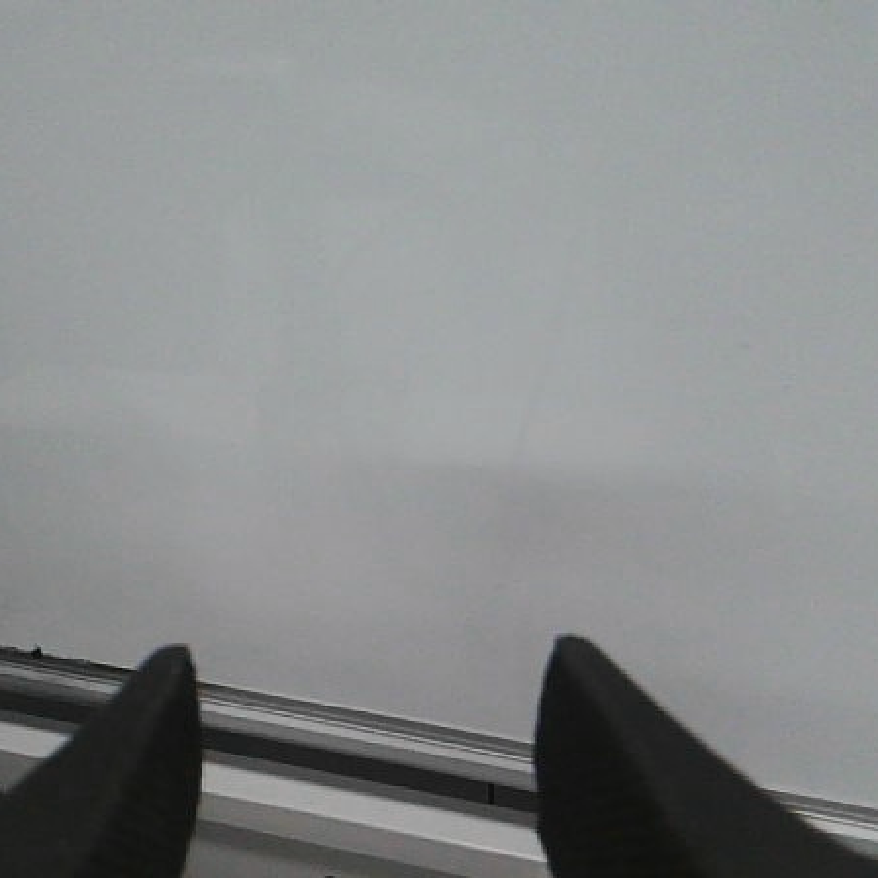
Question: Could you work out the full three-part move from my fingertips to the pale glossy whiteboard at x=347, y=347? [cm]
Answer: 1 centimetre left / 0 centimetres up / 16 centimetres forward

